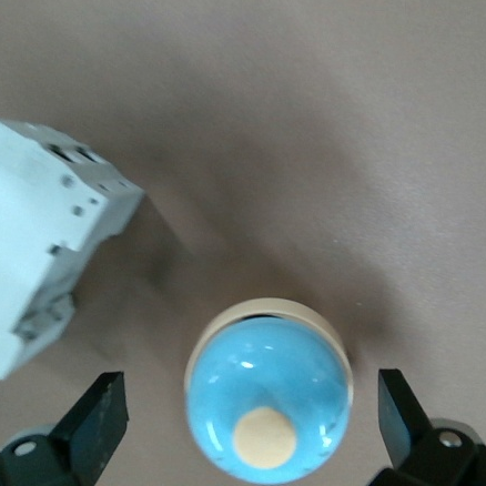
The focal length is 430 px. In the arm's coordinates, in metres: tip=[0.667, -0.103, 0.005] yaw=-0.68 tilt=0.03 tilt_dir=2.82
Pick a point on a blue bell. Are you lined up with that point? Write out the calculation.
Blue bell: at (267, 400)
Going straight down, the gripper lands at: (251, 377)
Offset right in the picture ~ 0.007 m
Offset up in the picture ~ 0.006 m (measured in the arm's xy plane; from this camera angle, the point appears below the landing spot)
Picture right, in the arm's axes = (cos(yaw), sin(yaw)) = (cos(-0.68), sin(-0.68)) = (0.778, -0.629)
Picture up, in the arm's axes = (-sin(yaw), cos(yaw)) = (0.629, 0.778)
Move = offset right * picture right + offset up * picture up = 0.007 * (0.778, -0.629) + 0.006 * (0.629, 0.778) = (0.009, 0.000) m
New position = tip + move = (0.667, -0.103) + (0.009, 0.000) = (0.676, -0.103) m
Distance to move = sqrt(0.009**2 + 0.000**2) = 0.009 m
Lined up (within 0.02 m)? 0.009 < 0.02, so yes
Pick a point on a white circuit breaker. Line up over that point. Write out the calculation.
White circuit breaker: at (6, 249)
Going straight down, the gripper lands at: (251, 377)
Offset right in the picture ~ -0.074 m
Offset up in the picture ~ 0.055 m
Picture right, in the arm's axes = (cos(yaw), sin(yaw)) = (cos(-0.68), sin(-0.68)) = (0.778, -0.629)
Picture up, in the arm's axes = (-sin(yaw), cos(yaw)) = (0.629, 0.778)
Move = offset right * picture right + offset up * picture up = -0.074 * (0.778, -0.629) + 0.055 * (0.629, 0.778) = (-0.023, 0.089) m
New position = tip + move = (0.667, -0.103) + (-0.023, 0.089) = (0.644, -0.014) m
Distance to move = sqrt((-0.023)**2 + 0.089**2) = 0.092 m
Lined up to begin with (within 0.02 m)? 0.092 >= 0.02, so no
